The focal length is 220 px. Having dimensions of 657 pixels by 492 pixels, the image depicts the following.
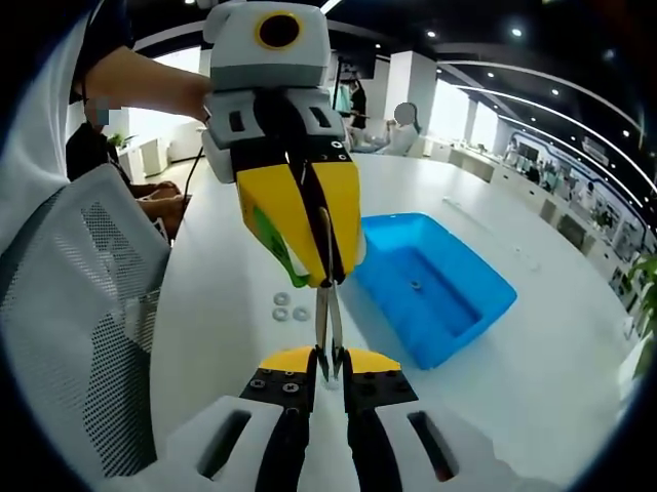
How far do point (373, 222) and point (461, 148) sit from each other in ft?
11.042

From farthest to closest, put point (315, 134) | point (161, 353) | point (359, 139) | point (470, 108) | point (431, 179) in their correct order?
point (470, 108)
point (359, 139)
point (431, 179)
point (161, 353)
point (315, 134)

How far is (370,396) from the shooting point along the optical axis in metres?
0.064

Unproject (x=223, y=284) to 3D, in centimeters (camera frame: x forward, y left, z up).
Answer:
(20.7, 11.3, -3.5)

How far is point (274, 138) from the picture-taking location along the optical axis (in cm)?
8.7

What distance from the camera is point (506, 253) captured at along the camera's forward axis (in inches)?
12.33

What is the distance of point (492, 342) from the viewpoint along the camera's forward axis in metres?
0.167

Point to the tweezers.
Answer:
(321, 312)

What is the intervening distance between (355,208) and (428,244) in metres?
0.219

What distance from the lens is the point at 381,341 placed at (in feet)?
0.566

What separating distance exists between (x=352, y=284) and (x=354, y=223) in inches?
6.10

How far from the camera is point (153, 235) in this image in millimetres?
219

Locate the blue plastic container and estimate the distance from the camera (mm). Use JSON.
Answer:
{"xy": [472, 328], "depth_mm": 125}

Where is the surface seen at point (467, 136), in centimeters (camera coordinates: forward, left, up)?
(419.2, -350.8, 292.9)

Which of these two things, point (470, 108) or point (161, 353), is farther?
point (470, 108)

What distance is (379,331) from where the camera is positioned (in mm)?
182

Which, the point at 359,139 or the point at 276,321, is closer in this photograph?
the point at 276,321

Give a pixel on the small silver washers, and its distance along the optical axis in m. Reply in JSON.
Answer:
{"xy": [300, 313], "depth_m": 0.191}

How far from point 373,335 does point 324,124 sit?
0.545ft

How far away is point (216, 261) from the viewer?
233 mm
